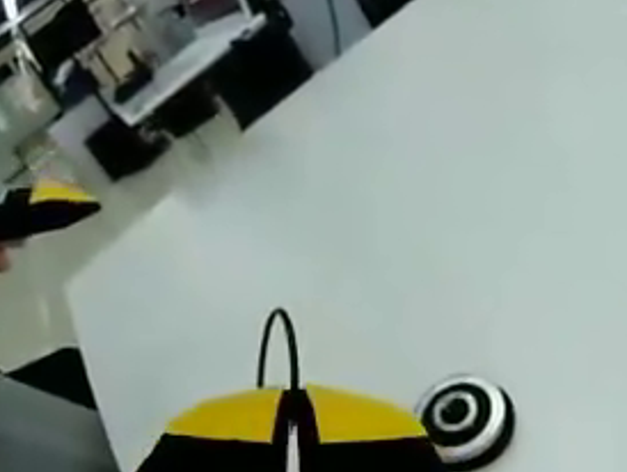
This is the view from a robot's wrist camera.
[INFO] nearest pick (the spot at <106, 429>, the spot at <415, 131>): The spot at <106, 429>
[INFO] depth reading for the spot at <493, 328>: 238 millimetres
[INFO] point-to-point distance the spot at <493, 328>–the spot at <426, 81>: 333 millimetres
